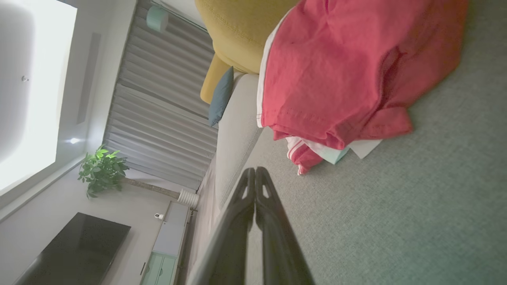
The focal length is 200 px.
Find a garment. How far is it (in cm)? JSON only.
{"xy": [340, 79], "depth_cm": 16.4}
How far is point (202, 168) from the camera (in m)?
4.339
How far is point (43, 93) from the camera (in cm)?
225.7
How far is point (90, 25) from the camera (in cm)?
267.6
